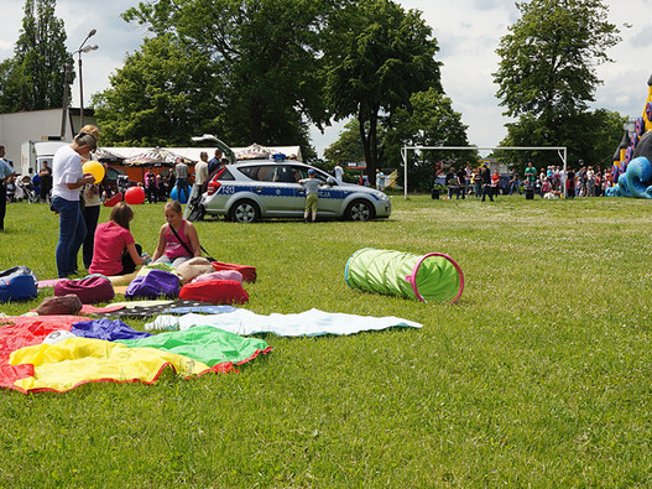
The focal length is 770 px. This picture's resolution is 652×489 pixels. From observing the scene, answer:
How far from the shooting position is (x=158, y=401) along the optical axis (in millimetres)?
4412

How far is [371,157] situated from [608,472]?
59655 millimetres

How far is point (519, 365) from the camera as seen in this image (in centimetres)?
532

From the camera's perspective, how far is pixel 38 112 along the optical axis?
206ft

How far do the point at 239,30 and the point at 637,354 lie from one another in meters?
46.8

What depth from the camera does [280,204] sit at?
21079 millimetres

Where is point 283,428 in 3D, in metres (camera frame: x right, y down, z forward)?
(-0.22, 0.95, 4.01)

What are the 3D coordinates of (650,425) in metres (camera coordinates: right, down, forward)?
(1.75, 0.98, 4.18)

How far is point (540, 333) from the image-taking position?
6349 mm

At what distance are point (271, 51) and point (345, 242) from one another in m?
38.6

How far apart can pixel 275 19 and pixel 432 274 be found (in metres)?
43.3

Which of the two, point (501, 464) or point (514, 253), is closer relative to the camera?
point (501, 464)

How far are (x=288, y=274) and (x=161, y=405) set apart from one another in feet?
19.4

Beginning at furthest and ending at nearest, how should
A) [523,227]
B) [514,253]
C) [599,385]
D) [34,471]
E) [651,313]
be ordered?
[523,227] → [514,253] → [651,313] → [599,385] → [34,471]

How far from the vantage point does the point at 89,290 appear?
785cm

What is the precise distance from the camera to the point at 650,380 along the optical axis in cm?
499

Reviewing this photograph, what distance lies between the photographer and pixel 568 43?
52.2 meters

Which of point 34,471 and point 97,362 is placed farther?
point 97,362

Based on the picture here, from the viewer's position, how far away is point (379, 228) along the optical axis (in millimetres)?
18917

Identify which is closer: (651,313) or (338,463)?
(338,463)

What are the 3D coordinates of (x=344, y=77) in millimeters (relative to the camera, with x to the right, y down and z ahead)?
(1446, -13024, 59871)

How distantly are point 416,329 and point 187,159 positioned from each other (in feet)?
125

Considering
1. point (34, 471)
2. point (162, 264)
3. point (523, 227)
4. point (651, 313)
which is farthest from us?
point (523, 227)
